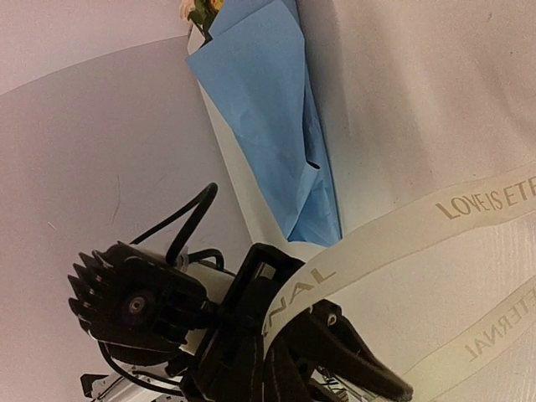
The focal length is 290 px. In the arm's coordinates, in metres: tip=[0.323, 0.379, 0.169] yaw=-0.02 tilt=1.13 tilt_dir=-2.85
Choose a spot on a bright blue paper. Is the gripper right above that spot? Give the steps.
Bright blue paper: pixel (249, 70)
Spot straight below the gripper: (492, 200)
Offset right in the image ≈ -0.250 m
Offset up in the image ≈ 0.011 m
Image right, in the arm's axes = (cos(yaw), sin(yaw)) = (cos(-0.02), sin(-0.02)) = (1.000, -0.020)
Image up, in the arm's axes = (-sin(yaw), cos(yaw)) = (0.020, 1.000)
Move = offset right × image right + offset up × image up = -0.250 × (1.000, -0.020) + 0.011 × (0.020, 1.000) = (-0.250, 0.016) m
New position = tip + move = (0.323, 0.379) + (-0.250, 0.016) = (0.073, 0.395) m
Length of the move = √((-0.250)² + 0.016²) = 0.251 m
Lined up (within 0.02 m)? 0.251 ≥ 0.02, so no
